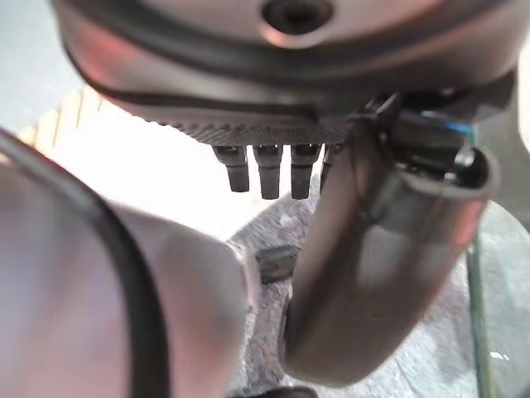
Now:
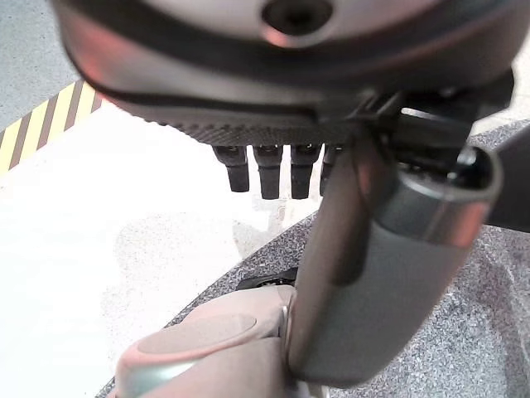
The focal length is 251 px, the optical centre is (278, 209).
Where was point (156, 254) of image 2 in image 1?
hidden
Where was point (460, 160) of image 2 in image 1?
on the gripper
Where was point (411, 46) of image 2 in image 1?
on the gripper
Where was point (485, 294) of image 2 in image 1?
hidden
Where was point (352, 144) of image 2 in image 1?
on the gripper
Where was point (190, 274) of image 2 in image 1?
hidden
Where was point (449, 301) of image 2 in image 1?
hidden
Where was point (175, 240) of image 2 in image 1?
hidden
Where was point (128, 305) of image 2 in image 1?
hidden
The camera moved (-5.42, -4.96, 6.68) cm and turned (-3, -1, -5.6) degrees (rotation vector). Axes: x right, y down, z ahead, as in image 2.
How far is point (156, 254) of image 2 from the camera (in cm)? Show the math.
In image 1: hidden, so can't triangulate
Depth by eye ≈ 44.4 cm
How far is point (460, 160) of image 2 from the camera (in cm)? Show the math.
In image 1: it moves with the camera, so can't triangulate
Depth by eye ≈ 5.3 cm
